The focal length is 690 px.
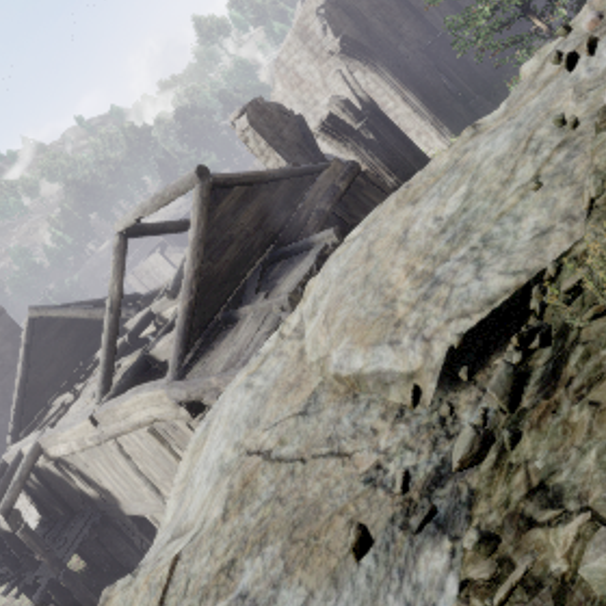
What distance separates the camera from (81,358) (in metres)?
28.3

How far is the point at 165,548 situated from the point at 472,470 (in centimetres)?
212

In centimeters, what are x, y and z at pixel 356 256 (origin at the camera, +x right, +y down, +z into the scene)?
(33, -34, 492)

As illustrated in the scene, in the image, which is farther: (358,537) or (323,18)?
(323,18)

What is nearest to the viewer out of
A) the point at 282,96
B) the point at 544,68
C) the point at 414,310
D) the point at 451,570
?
the point at 451,570

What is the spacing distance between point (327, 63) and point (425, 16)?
6133mm

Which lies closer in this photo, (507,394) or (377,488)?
(507,394)

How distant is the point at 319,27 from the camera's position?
105ft

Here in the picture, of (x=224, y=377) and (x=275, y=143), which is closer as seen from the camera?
(x=224, y=377)

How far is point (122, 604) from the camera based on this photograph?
3.68m

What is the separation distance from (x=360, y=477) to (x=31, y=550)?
23.3 metres

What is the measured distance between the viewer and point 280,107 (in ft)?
81.5

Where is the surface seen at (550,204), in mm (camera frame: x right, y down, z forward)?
(1093, -476, 3429)

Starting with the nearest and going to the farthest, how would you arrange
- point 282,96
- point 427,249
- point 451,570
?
point 451,570 → point 427,249 → point 282,96

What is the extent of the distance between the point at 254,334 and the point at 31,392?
51.6 ft

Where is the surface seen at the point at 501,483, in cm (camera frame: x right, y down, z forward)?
(60, 56, 251)

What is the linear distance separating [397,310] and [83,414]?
17931mm

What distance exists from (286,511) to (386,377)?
79 cm

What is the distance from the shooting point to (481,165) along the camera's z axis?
4373 mm

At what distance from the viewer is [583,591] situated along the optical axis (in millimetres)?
1881

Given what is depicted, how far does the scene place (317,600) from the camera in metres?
2.72

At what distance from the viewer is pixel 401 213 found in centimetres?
490

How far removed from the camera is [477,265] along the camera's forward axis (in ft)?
11.6
